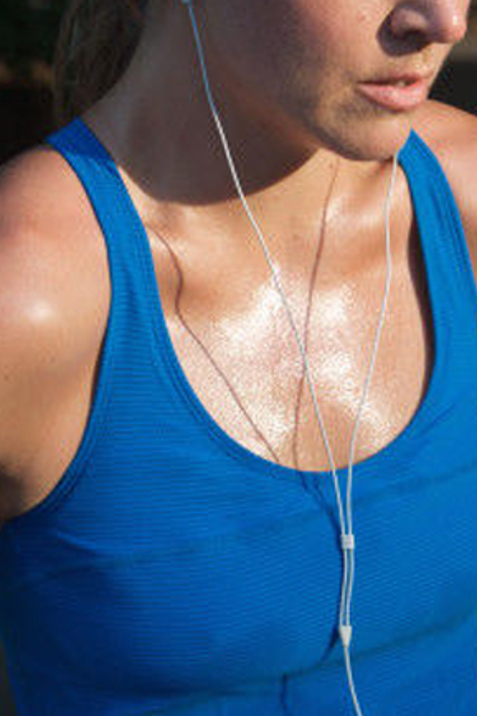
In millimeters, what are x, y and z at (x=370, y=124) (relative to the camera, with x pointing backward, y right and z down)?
(-1482, 116, -206)

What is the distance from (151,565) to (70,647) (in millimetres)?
108

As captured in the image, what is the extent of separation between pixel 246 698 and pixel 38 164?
51 centimetres

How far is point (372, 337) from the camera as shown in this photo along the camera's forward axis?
1677mm

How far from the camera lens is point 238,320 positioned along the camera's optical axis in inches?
63.8

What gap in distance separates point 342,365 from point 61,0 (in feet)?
22.5

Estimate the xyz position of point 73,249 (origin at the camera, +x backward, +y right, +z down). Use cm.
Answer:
(-147, -14, -9)

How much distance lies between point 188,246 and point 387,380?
24cm

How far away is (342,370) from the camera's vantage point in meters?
1.65

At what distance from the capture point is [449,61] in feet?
48.2

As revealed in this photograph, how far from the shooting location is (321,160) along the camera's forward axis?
1.68m

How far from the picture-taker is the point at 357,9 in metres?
1.43

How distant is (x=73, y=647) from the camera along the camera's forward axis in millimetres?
1507

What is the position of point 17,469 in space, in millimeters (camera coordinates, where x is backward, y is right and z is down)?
(-1456, -189, 95)

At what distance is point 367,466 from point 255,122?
1.11ft

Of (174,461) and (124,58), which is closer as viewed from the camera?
(174,461)

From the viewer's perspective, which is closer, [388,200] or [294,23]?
[294,23]

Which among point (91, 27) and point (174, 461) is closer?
point (174, 461)

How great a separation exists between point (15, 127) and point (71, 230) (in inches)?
436

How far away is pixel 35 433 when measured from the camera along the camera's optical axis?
1.44m

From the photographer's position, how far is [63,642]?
1.51 metres
